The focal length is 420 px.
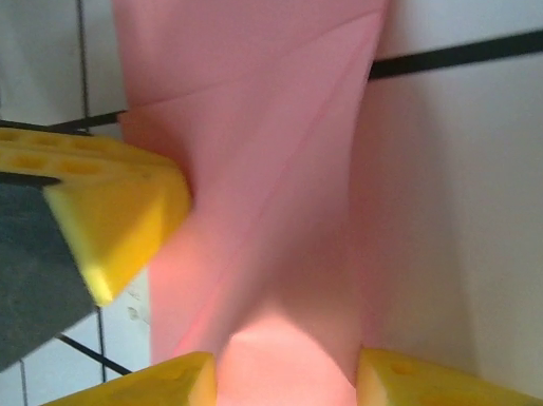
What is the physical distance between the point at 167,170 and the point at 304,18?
55 mm

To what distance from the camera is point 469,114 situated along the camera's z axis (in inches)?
3.00

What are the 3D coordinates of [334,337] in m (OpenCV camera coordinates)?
(0.015, 0.032, 0.098)

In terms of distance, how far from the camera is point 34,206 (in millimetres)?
93

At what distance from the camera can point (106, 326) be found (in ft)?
0.565

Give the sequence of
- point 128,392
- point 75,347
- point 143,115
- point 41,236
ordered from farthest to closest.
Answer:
point 75,347 > point 143,115 > point 41,236 > point 128,392

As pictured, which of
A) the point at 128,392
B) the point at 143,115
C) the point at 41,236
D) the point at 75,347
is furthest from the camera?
the point at 75,347

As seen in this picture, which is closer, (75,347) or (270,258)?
(270,258)

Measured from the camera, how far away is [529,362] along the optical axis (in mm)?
72

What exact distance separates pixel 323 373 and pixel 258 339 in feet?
0.067

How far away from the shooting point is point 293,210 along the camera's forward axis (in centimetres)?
10.4

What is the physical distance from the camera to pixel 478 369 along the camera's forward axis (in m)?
0.078

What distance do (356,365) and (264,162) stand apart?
5.5 cm

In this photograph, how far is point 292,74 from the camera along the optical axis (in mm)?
102

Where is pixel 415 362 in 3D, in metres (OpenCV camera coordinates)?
(0.028, 0.031, 0.079)

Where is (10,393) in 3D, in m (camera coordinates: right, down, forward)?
(-0.169, 0.123, 0.263)

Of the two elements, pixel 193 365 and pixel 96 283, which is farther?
pixel 96 283

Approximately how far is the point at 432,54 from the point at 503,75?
0.045 feet

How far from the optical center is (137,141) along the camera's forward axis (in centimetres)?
14.5

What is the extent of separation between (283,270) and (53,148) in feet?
0.246

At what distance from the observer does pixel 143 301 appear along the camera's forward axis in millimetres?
152

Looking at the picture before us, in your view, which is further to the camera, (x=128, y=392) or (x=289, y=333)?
(x=289, y=333)

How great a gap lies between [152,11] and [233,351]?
4.30 inches
